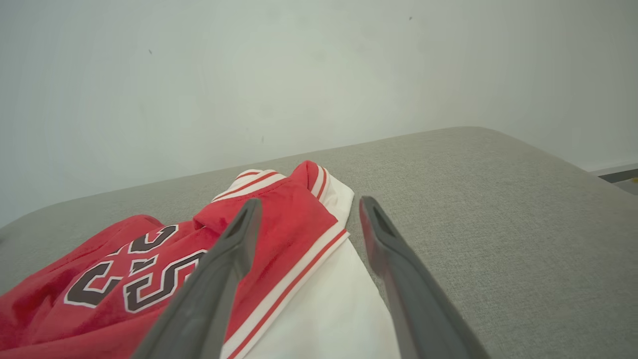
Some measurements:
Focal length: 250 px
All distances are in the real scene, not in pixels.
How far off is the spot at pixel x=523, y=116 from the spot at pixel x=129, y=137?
1038 mm
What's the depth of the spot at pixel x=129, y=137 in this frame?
626 mm
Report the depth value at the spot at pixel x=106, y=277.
216 mm
